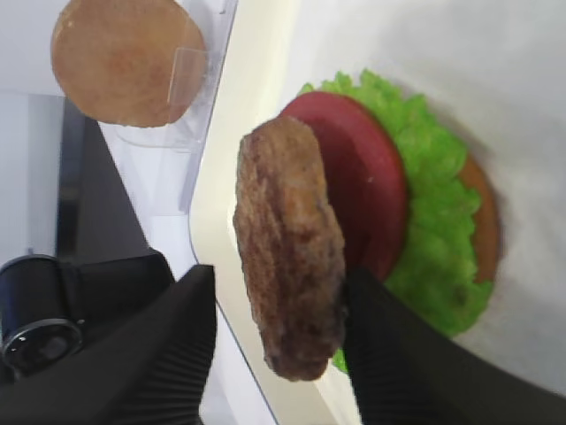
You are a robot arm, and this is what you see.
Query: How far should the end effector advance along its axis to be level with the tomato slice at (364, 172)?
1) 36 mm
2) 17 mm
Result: 1)
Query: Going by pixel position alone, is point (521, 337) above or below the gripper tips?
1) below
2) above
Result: 1)
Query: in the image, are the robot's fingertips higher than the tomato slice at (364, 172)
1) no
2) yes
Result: 1)
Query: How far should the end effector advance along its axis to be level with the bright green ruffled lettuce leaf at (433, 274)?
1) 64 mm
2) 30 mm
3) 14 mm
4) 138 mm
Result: 3)
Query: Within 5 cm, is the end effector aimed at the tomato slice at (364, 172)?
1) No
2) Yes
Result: 2)
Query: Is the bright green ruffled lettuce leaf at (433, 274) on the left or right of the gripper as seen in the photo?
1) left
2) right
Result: 2)
